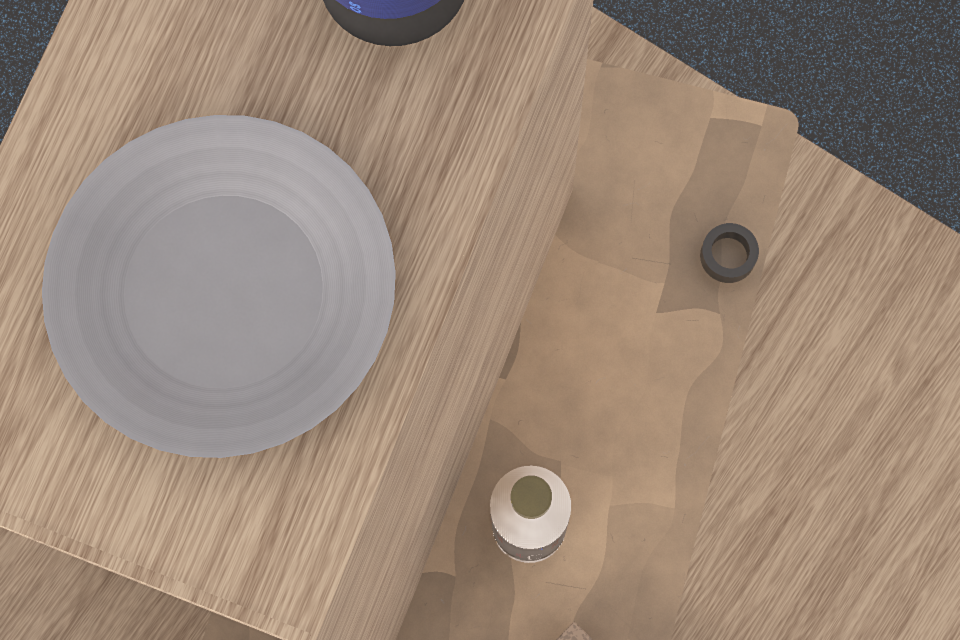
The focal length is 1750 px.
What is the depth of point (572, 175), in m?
1.444
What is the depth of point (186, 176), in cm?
98.2
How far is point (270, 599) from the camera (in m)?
0.936
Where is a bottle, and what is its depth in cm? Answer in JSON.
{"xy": [530, 513], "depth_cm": 125.5}
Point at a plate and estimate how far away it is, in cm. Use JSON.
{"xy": [218, 286], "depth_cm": 97.3}
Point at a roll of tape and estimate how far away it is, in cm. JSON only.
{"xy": [737, 235], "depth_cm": 147.4}
